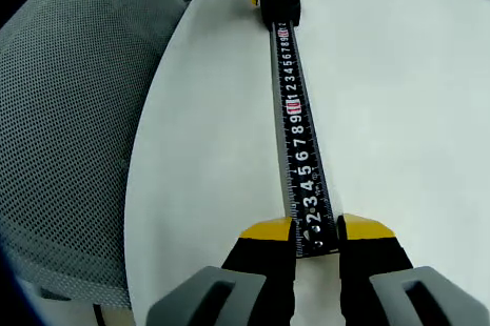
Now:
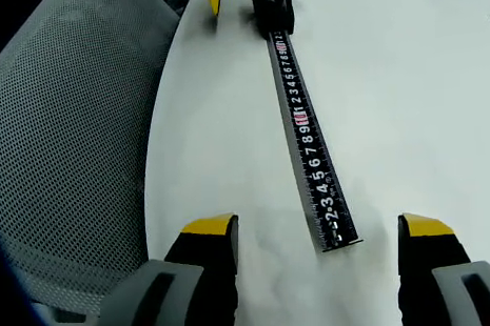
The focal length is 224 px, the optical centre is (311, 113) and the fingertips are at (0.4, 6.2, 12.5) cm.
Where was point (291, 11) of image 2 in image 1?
[297, 0]
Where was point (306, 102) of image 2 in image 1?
[301, 89]
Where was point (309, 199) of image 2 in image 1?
[290, 196]
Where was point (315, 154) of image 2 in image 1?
[304, 146]
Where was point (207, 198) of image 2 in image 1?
[190, 191]
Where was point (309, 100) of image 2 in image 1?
[304, 88]
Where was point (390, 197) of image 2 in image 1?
[386, 202]
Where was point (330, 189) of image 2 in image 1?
[315, 187]
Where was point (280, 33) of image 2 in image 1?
[285, 23]
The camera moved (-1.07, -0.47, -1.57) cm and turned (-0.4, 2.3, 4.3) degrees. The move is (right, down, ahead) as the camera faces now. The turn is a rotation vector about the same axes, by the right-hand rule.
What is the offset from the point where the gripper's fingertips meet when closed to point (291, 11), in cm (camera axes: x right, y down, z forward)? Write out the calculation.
In image 1: (297, 0)
Lens distortion: large, but it mostly cancels out here
Without the rotation = (297, 0) rotated by (0.4, -2.3, -4.3) degrees = (279, -1)
Disparity in x = 279 − 291 = -12 px
Pixels from centre = 279 − 311 = -32 px
Depth = (focal length × move right − pixels from centre × move ahead) / disparity = (224 × (-1.07) − (-32) × (-1.57)) / (-12) = (-239.68 − 50.24) / (-12) = -289.92 / (-12) = 24.2 cm
Right of the camera ≈ -2.4 cm
Down from the camera ≈ -12.0 cm
Offset = (right, down, depth) − fingertips = (-2.4, -12.0, 24.2) − (0.4, 6.2, 12.5) = (-2.8, -18.2, 11.7) cm
Would closing now pinch that exact spot? no
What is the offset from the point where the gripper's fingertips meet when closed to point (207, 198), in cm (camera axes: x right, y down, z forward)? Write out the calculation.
In image 1: (190, 191)
Lens distortion: too large to triangulate
Depth ≈ 15.3 cm
Right of the camera ≈ -8.2 cm
Down from the camera ≈ 6.7 cm
Offset = (right, down, depth) − fingertips = (-8.2, 6.7, 15.3) − (0.4, 6.2, 12.5) = (-8.6, 0.5, 2.8) cm
Would closing now pinch that exact spot? no
